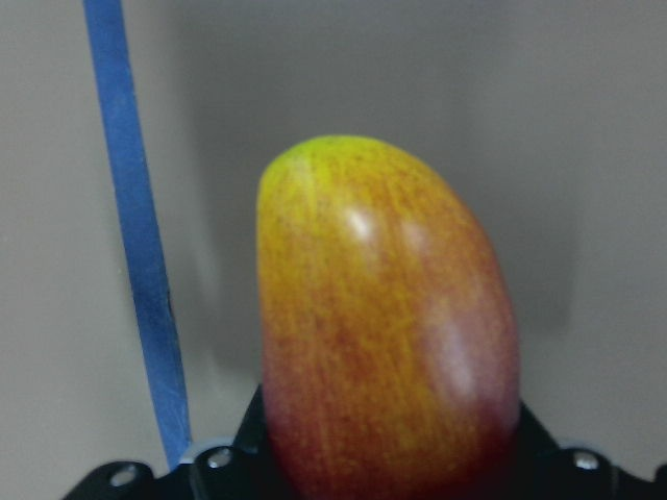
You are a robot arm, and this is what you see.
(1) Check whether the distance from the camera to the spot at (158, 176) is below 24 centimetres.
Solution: Yes.
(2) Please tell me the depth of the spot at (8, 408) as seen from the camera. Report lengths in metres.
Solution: 0.175 metres or so.
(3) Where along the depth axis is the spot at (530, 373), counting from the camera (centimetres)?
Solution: That's 17.2 centimetres.
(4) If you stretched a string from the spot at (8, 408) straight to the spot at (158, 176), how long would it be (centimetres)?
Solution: I'd say 10.4 centimetres.
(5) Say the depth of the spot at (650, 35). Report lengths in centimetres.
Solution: It's roughly 14.4 centimetres from the lens.
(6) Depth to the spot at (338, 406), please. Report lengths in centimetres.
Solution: Roughly 11.0 centimetres.
